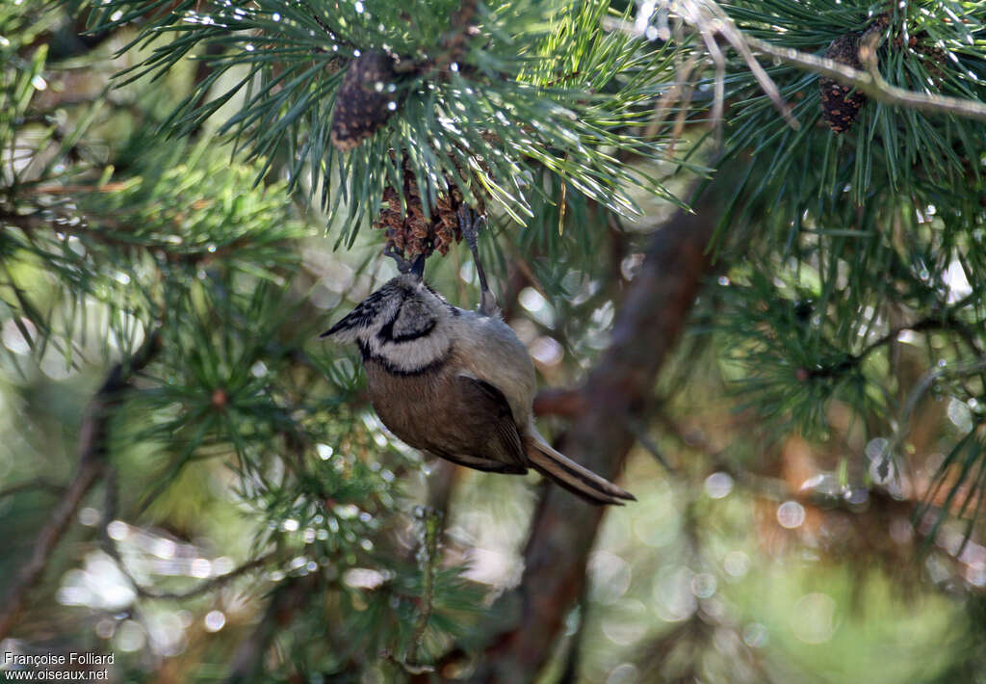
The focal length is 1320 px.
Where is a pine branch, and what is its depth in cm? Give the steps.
Location: (602, 440)
Edge pixels: (503, 681), (700, 211)
Size in pixels = sqrt((700 - 503)^2 + (681 - 211)^2) = 510 px
True size: about 24.7 cm
Depth = focal length * true size / size in pixels = 1320 * 24.7 / 510 = 63.9 cm
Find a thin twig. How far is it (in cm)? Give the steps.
Location: (426, 591)
Edge pixels: (414, 672), (434, 511)
Size in pixels = sqrt((434 - 414)^2 + (672 - 511)^2) = 162 px
True size: about 5.8 cm
Depth = focal length * true size / size in pixels = 1320 * 5.8 / 162 = 47.3 cm
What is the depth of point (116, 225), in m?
0.500
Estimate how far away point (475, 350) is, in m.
0.568
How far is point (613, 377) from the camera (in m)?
0.646
